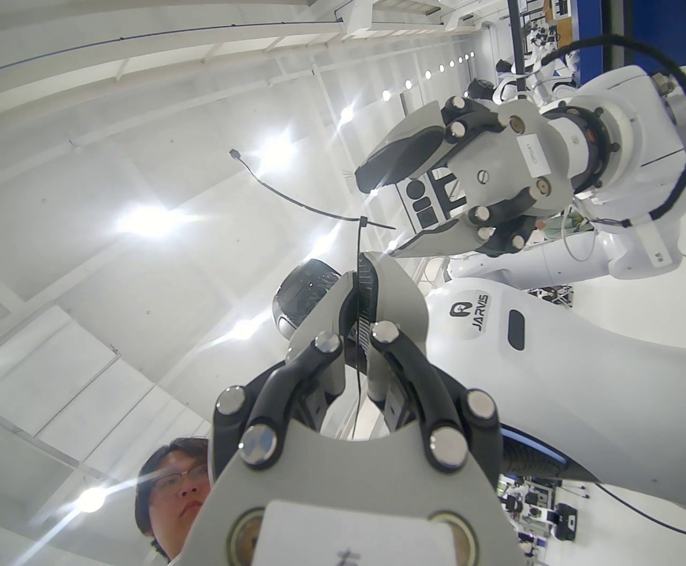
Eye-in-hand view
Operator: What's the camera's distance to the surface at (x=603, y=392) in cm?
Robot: 29
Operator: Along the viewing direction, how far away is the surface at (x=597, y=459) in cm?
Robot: 28
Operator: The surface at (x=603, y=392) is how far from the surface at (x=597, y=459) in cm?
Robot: 8
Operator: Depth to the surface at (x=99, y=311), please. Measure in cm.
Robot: 306
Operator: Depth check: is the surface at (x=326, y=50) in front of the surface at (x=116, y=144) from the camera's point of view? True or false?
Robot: False.
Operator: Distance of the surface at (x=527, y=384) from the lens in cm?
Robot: 30
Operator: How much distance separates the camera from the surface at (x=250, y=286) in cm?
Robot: 401
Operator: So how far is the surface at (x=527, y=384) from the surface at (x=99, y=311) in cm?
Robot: 435
